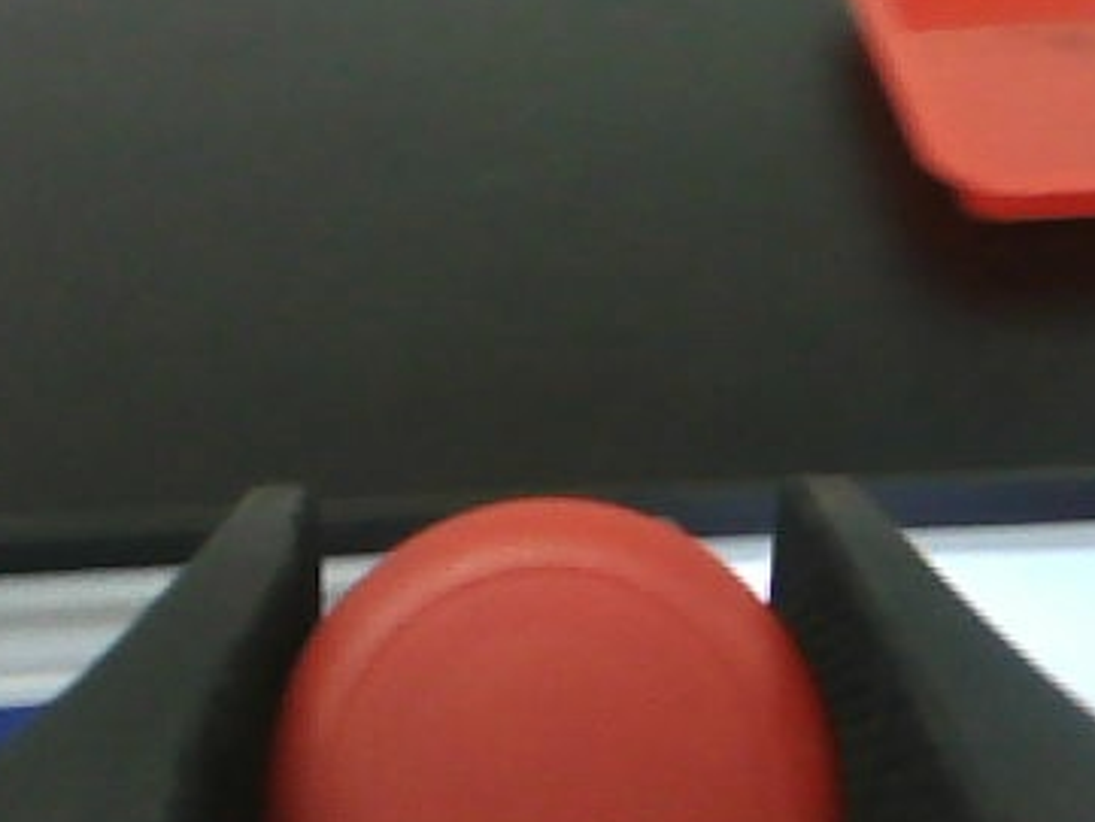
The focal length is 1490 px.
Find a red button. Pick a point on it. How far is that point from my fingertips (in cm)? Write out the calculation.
Where the fingertips would meet: at (562, 581), depth: about 12.0 cm
Red button: at (553, 768), depth: about 10.0 cm
Forward = object depth - fingertip depth = 10.0 - 12.0 = -2.0 cm
Right of the fingertips: about -0.1 cm
Down from the fingertips: about 0.7 cm
Total distance = sqrt(forward^2 + right^2 + down^2) = sqrt((-2.0)^2 + (-0.1)^2 + 0.7^2) = 2.1 cm
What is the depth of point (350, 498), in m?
0.501
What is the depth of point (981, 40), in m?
0.750
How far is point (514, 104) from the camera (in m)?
0.720
